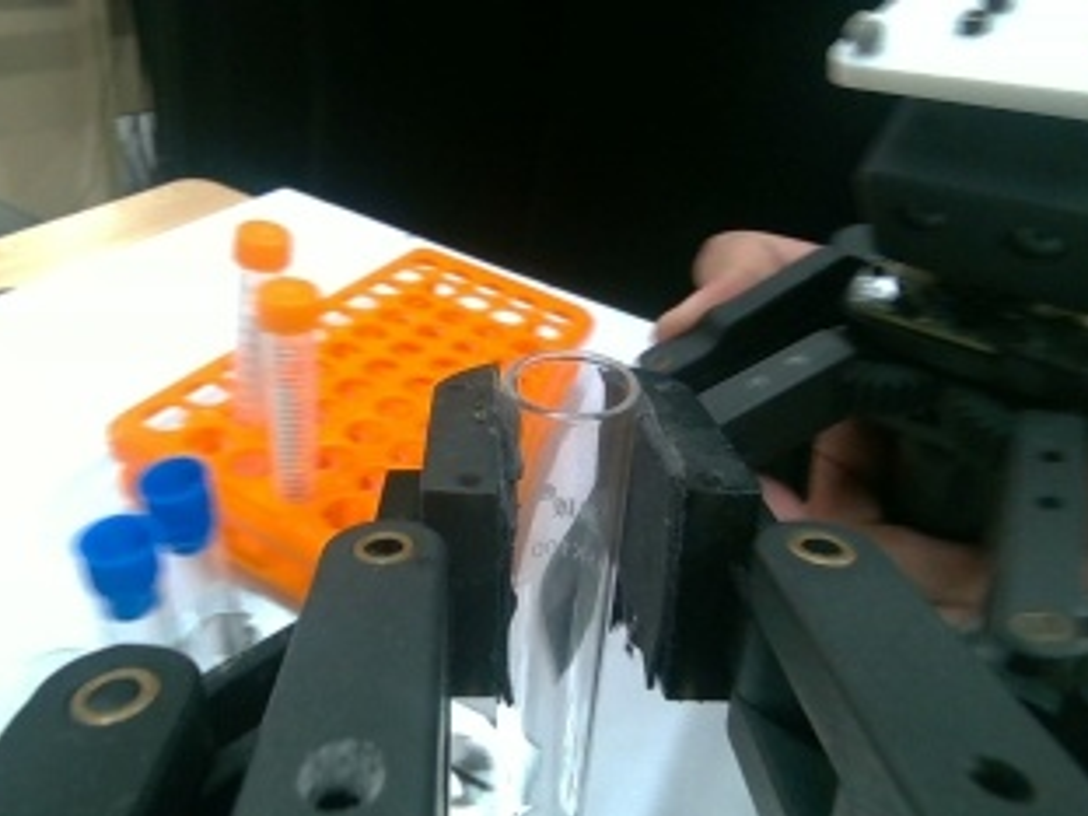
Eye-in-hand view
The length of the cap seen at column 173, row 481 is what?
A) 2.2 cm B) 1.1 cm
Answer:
A
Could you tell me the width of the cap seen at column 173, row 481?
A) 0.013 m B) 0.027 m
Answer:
A
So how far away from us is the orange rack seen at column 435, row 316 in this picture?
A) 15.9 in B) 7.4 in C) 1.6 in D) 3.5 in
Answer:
A
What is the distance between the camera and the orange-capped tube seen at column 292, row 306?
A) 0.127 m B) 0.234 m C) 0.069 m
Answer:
B
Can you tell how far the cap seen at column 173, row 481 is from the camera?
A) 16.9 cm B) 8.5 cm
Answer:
A
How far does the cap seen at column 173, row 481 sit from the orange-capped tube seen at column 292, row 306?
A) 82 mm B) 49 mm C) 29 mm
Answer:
A
